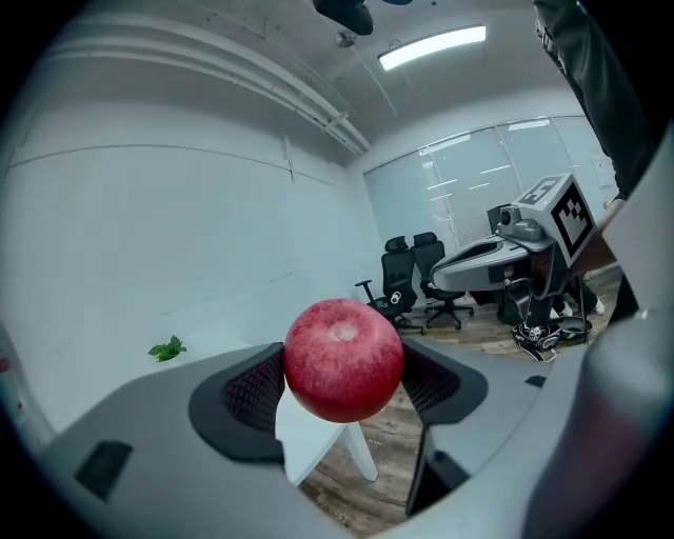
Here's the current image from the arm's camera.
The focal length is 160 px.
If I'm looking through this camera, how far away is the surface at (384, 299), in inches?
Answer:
Approx. 74.9 in.
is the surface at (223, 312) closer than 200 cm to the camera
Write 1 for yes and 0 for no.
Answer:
1
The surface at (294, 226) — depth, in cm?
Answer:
Approx. 140.1 cm.
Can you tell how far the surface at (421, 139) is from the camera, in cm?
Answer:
Approx. 171.4 cm.
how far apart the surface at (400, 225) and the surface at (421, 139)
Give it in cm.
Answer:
Approx. 131.7 cm.
